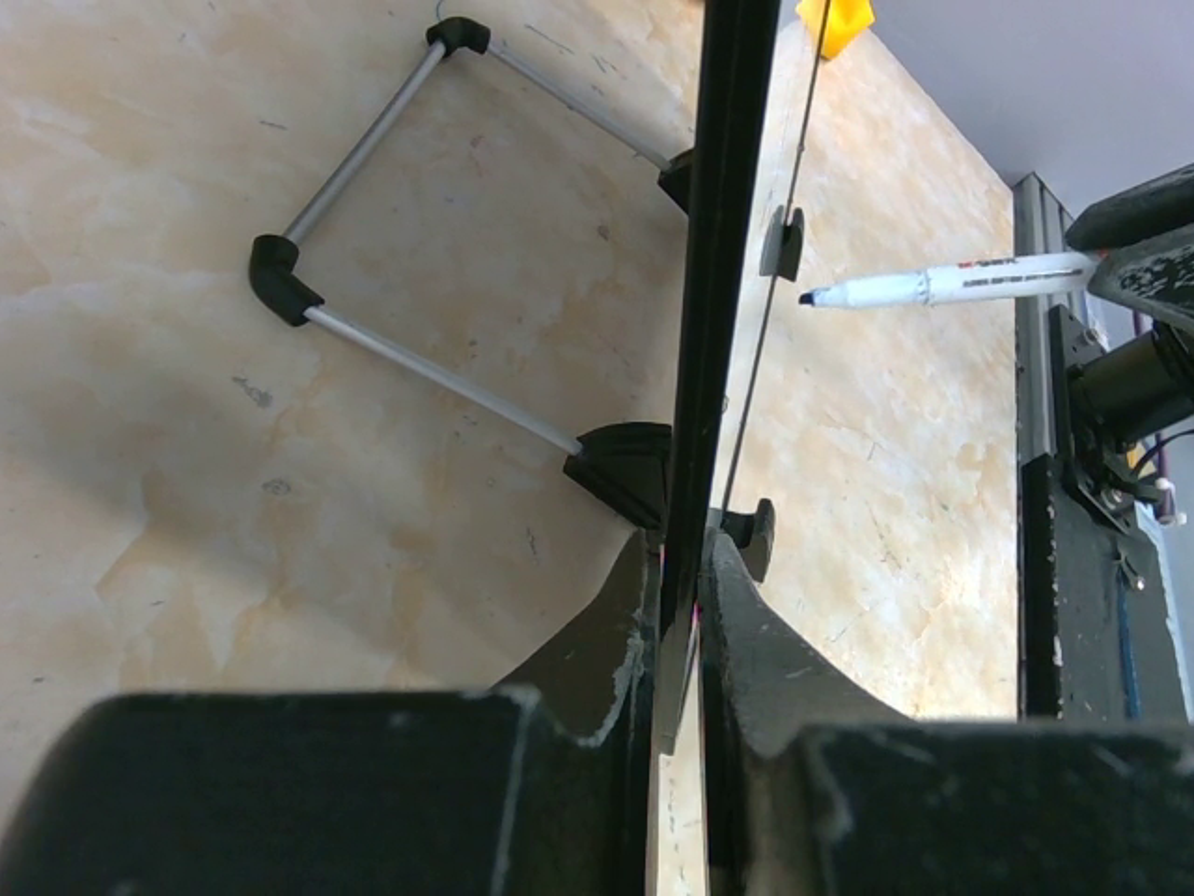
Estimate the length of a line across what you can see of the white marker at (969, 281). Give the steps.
Actual size ~ 7.4 cm
Opposite edges: (800, 299), (1094, 269)
Size in pixels = sqrt((1094 - 800)**2 + (299 - 269)**2) = 296 px
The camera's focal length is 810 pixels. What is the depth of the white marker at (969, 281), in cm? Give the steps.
Depth = focal length * actual size / size in pixels = 810 * 7.4 / 296 = 20.2 cm
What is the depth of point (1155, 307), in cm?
20.4
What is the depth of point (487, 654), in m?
0.210
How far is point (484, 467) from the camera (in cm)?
23.4
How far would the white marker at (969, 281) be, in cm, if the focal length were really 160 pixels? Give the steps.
Depth = focal length * actual size / size in pixels = 160 * 7.4 / 296 = 4.0 cm
